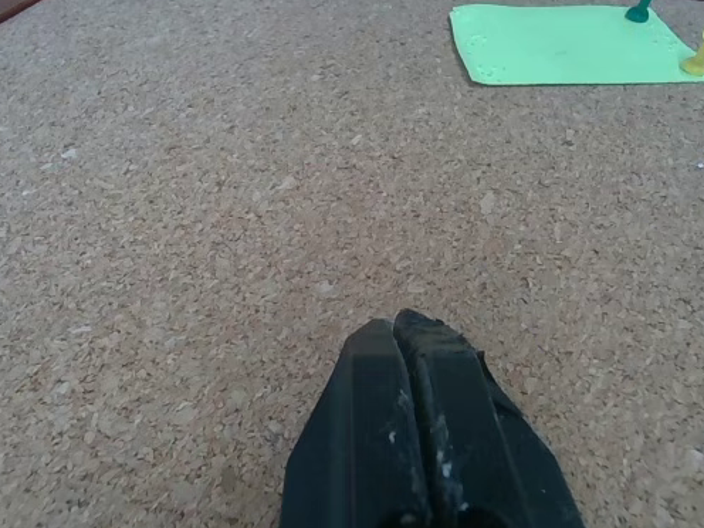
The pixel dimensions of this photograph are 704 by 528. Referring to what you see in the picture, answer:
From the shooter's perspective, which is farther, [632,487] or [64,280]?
[64,280]

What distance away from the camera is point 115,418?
97 millimetres

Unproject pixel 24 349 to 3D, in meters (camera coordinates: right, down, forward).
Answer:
(-0.064, 0.017, 0.107)

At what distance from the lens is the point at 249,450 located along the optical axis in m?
0.092

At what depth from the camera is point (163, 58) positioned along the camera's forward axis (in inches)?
7.30

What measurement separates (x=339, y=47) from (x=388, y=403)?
150 mm

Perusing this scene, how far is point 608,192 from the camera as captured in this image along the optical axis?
137 millimetres

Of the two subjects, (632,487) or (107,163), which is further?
(107,163)

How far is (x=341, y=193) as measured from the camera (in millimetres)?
137

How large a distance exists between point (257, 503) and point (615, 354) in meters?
0.071

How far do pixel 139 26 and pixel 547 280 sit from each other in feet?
0.561

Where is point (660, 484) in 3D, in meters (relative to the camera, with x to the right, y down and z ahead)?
(0.050, 0.036, 0.087)

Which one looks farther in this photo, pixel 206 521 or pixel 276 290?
pixel 276 290

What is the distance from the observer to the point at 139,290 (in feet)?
0.382

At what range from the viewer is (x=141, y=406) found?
0.322ft

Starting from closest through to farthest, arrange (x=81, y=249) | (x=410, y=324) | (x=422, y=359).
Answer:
(x=422, y=359) → (x=410, y=324) → (x=81, y=249)

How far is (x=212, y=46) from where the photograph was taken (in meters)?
0.191

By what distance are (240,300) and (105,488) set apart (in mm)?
43

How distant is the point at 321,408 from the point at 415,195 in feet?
0.234

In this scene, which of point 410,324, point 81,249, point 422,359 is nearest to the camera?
point 422,359

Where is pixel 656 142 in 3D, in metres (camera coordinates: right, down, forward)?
(0.083, -0.033, 0.151)

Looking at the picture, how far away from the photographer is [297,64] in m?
0.181

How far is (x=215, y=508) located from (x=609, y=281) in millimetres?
89
